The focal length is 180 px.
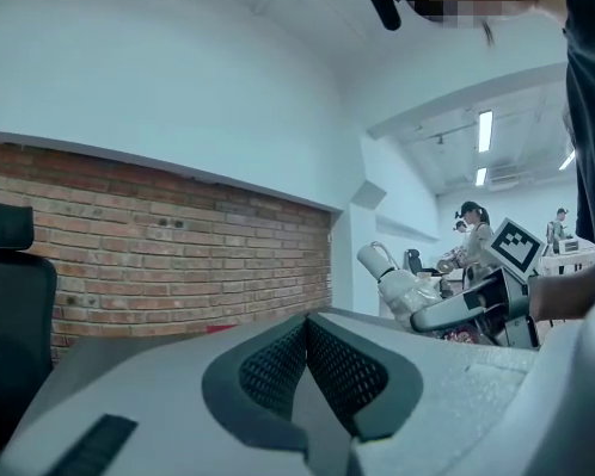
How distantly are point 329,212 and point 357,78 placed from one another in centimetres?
147.8

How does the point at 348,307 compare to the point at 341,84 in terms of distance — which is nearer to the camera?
the point at 348,307

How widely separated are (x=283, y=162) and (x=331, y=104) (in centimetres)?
101.5

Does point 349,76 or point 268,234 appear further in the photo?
point 349,76

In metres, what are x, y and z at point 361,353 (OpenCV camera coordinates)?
(0.026, 0.049, 0.066)

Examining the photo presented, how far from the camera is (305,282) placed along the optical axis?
4.046ft

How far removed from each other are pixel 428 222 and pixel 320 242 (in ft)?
11.50

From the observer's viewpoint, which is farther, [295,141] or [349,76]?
[349,76]

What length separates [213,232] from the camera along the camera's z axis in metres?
0.87

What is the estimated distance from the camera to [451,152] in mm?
2724

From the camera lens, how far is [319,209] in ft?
4.58

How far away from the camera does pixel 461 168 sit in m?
3.21

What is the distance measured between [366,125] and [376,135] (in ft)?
0.55

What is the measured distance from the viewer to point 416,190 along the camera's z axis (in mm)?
3079

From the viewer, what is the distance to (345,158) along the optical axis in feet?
4.46

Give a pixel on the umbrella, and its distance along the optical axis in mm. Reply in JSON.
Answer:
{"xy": [398, 289], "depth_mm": 219}

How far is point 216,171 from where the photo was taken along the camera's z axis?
75.7 centimetres

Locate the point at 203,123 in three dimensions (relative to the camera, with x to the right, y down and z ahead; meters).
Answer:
(-0.457, -0.538, 0.711)
